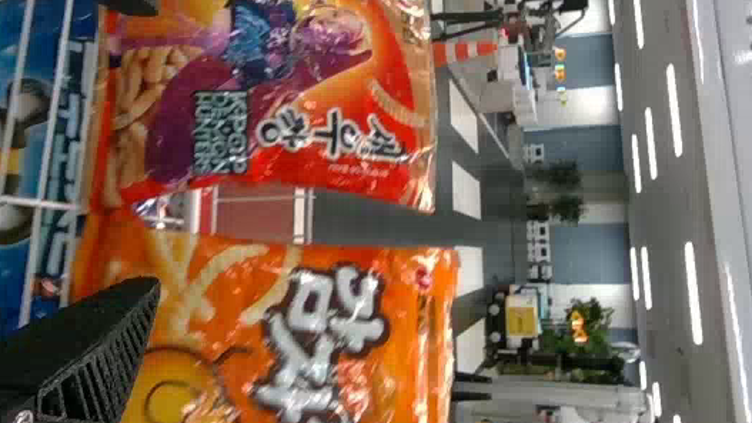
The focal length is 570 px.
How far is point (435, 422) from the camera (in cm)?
31.0
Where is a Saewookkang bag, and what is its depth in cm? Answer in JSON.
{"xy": [263, 76], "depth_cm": 33.7}
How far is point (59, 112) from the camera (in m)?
0.390
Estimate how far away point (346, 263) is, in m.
0.336
